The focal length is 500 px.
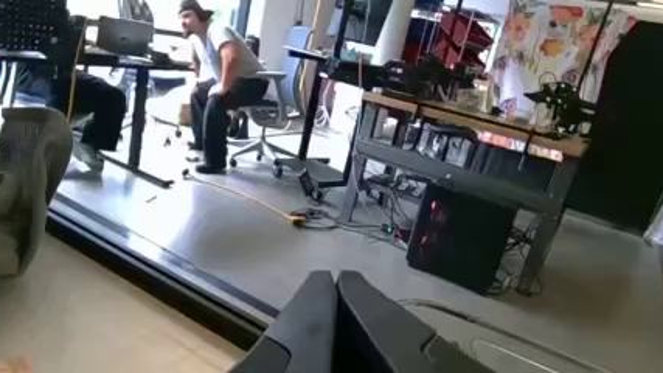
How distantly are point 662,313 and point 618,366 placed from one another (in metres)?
1.01

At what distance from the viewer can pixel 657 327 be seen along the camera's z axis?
2887 millimetres

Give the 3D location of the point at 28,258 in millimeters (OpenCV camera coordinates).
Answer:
(-248, 59, 387)

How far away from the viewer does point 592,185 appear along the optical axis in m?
4.18

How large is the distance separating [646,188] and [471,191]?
209.7 centimetres

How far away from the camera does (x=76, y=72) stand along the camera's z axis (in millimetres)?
2730

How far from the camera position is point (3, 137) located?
1.402ft

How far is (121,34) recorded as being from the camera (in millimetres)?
3010

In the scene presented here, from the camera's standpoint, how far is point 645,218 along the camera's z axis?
4052mm

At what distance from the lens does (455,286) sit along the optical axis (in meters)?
2.76

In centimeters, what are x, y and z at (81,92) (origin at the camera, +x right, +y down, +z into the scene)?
(-148.2, -55.6, 286.8)

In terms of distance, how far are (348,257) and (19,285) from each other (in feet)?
8.05

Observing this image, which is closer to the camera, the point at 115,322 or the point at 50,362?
the point at 50,362

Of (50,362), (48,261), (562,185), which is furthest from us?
(562,185)

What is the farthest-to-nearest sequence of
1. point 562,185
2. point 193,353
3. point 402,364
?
point 562,185, point 193,353, point 402,364

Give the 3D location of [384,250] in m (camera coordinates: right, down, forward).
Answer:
(0.306, 0.388, 3.037)

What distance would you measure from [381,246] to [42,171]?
2.75m

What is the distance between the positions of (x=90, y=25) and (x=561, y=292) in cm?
315.2

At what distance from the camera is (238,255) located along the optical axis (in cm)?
250.2

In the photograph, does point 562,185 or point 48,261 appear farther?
point 562,185

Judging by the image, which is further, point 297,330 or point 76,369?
point 76,369

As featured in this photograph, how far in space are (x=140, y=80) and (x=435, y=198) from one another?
207.7cm

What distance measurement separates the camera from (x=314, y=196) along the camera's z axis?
3529mm
